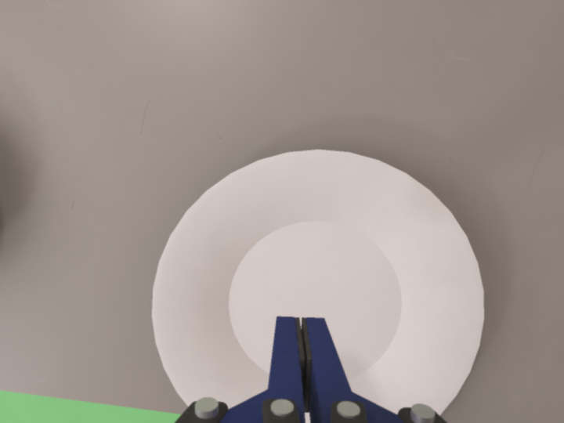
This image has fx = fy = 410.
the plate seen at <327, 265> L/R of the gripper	right
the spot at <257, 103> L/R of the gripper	left
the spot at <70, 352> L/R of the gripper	left
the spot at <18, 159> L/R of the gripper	left
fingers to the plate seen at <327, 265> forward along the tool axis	2.2 inches
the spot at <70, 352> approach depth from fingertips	2.5 inches
